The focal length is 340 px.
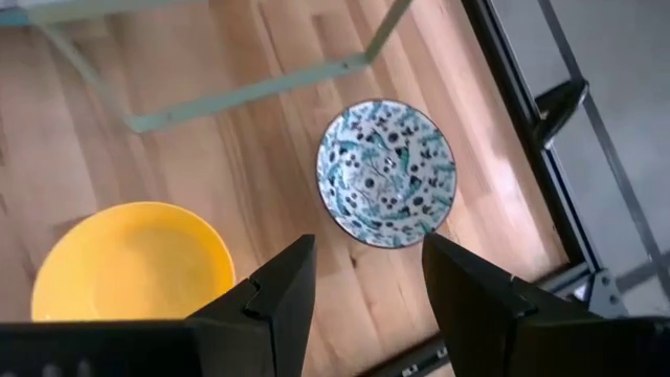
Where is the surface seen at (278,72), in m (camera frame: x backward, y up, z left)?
(-0.320, 0.110, 0.058)

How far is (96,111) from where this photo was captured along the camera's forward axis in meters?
0.274

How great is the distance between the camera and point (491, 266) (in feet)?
0.261

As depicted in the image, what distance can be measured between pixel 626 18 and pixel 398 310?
187.4 cm

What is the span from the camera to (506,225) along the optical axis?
1.165 feet

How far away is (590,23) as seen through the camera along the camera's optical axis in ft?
4.627

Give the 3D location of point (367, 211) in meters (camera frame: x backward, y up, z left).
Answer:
(-0.307, -0.019, -0.025)

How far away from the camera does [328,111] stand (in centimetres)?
32.5

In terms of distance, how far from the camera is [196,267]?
0.271 m

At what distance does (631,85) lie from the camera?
1.409m

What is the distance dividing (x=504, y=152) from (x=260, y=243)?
27.4 cm

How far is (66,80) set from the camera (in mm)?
271

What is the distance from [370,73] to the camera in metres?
0.344

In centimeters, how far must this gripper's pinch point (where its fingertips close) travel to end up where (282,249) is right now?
19.7

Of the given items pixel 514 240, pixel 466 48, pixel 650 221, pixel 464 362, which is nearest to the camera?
pixel 464 362

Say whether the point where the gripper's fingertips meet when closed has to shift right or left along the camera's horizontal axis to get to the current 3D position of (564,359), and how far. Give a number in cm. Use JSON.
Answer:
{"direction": "right", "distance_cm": 2.1}

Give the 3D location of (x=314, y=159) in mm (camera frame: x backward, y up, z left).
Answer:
(-315, 28, 24)

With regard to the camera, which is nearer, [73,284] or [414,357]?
[73,284]

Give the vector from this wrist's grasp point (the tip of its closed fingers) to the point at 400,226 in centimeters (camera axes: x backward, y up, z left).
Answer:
(-18.4, -1.4, -4.1)

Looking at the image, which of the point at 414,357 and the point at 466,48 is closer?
the point at 414,357

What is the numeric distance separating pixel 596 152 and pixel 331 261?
141.1 cm

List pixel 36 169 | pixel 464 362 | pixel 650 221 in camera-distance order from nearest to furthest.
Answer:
pixel 464 362 < pixel 36 169 < pixel 650 221

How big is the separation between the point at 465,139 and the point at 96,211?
34.4 cm

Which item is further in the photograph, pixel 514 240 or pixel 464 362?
pixel 514 240

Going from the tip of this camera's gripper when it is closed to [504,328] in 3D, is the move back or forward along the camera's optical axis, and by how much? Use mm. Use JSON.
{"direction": "back", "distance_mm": 47}

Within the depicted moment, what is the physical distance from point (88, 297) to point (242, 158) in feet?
0.504

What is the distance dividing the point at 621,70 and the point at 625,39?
163 millimetres
